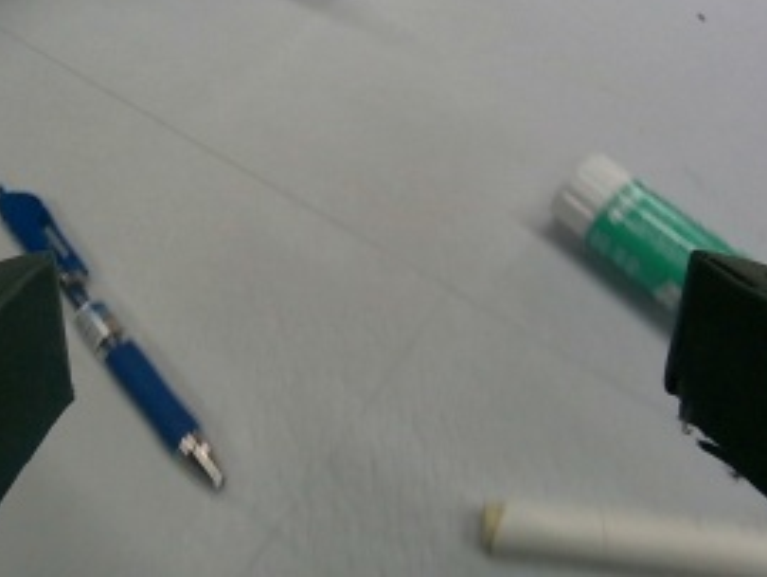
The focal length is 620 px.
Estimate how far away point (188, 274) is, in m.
0.220
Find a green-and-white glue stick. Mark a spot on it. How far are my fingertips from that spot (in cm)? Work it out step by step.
Where the fingertips would meet: pixel (357, 271), depth: about 11.2 cm
Green-and-white glue stick: pixel (637, 228), depth: about 18.5 cm
Ahead = object depth - fingertip depth = 18.5 - 11.2 = 7.3 cm
Right of the fingertips: about 9.0 cm
Down from the fingertips: about -0.8 cm
Distance = sqrt(ahead^2 + right^2 + down^2) = sqrt(7.3^2 + 9.0^2 + (-0.8)^2) = 11.6 cm
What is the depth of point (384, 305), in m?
0.205
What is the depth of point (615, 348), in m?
0.189
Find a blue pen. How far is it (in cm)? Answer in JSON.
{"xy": [112, 345], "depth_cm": 19.9}
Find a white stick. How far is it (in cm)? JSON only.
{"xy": [632, 535], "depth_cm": 16.1}
